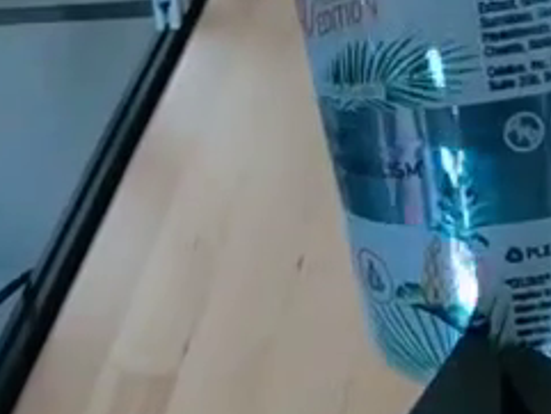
Q1. Pixel (417, 3) is it farther from camera than pixel (81, 385)?
A1. Nope.

Q2. What is the Euclidean distance between pixel (440, 37) and pixel (417, 3) in mm? Use a full sentence.
A2. The vector from pixel (440, 37) to pixel (417, 3) has a length of 6 mm.

Q3. Tell me how far into the scene pixel (440, 37) sits, measured from the camera. In mm, please. Use a full sentence.
A3. Looking through the camera, pixel (440, 37) is about 101 mm away.

Q4. Camera distance of pixel (332, 12) in mm? Use a full sentence.
A4. Seen from the camera, pixel (332, 12) lies at a depth of 111 mm.

